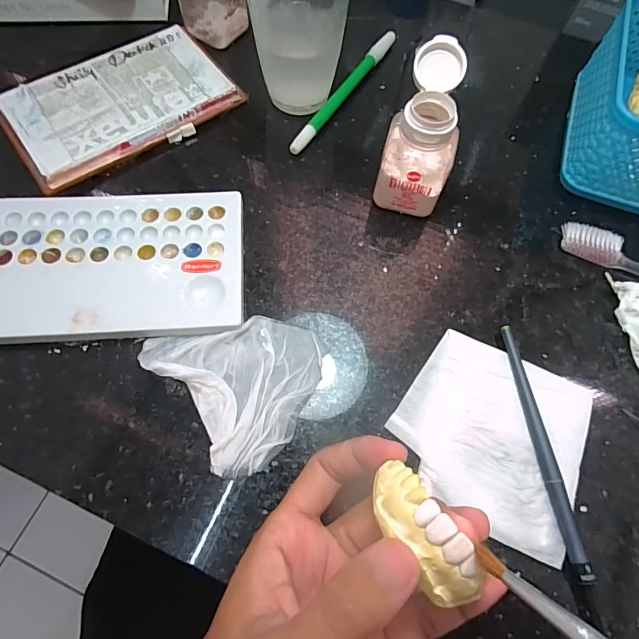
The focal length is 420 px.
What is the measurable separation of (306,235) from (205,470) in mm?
152

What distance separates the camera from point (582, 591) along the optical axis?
0.20 metres

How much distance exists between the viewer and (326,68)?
28.6 cm

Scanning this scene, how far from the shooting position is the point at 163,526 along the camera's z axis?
8.04 inches

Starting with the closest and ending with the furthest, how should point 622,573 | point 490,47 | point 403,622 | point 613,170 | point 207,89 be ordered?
point 403,622 < point 622,573 < point 613,170 < point 207,89 < point 490,47

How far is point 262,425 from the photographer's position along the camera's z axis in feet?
0.73

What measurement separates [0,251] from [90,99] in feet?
0.41

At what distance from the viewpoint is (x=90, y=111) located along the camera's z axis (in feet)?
0.94

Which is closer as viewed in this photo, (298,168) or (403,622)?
(403,622)

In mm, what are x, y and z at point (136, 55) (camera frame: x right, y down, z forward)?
(-134, -194, 308)

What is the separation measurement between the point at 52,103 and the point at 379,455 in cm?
31.2

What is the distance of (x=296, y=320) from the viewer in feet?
0.82

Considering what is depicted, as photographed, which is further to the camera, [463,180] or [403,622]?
[463,180]

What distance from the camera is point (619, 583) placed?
201mm

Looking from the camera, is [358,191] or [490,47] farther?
[490,47]

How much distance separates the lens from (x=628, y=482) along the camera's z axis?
8.64 inches

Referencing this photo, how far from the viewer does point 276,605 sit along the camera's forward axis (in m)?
0.15

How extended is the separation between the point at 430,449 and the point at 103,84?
1.063 ft

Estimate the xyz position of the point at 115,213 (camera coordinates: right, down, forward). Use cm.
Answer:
(-12.7, -6.6, 26.0)

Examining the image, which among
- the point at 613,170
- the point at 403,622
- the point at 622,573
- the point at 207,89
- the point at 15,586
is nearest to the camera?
the point at 403,622

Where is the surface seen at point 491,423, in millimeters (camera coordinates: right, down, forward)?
(94, 57, 227)

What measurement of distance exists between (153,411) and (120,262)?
0.298 feet

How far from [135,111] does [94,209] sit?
80 millimetres
